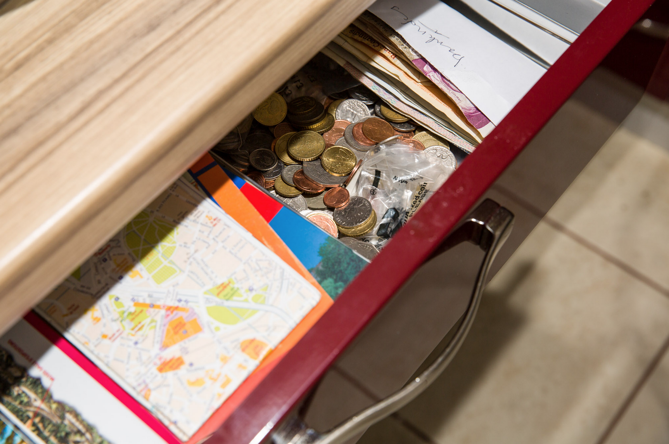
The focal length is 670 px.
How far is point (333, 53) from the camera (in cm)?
38.0
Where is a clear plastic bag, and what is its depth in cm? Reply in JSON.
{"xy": [396, 185], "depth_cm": 37.5}
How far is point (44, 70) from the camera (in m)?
0.230
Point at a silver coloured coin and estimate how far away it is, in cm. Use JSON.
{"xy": [321, 174], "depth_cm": 38.5}
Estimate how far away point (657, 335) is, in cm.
50.9
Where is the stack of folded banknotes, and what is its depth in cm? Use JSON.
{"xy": [407, 81], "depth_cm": 36.6}
